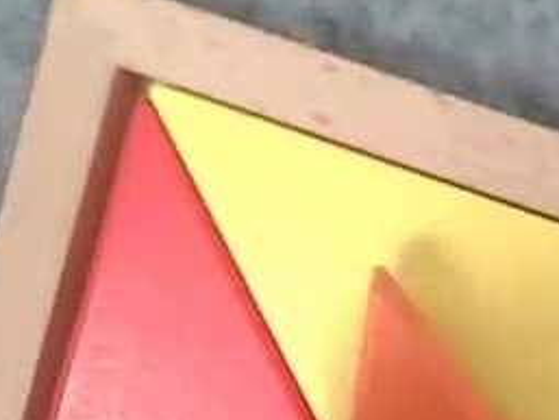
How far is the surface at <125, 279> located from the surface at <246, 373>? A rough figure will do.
2 cm
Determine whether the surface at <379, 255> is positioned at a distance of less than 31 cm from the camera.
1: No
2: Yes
2
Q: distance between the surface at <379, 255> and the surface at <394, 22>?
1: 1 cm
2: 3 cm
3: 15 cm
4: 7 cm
2
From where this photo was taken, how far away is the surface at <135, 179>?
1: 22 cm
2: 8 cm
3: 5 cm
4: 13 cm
4
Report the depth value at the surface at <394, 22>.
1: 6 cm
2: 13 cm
2
